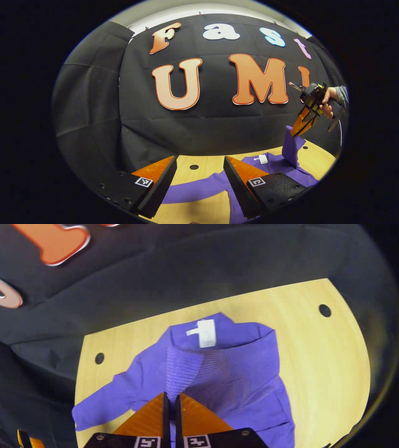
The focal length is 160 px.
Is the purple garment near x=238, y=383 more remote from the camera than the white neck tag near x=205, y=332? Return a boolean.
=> False
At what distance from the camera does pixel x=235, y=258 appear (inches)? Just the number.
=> 11.7
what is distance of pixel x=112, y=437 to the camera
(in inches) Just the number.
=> 2.2
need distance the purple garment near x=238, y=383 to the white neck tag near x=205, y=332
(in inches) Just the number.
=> 7.9
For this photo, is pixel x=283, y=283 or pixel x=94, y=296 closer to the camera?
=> pixel x=94, y=296
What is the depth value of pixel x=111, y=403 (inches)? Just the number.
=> 16.4
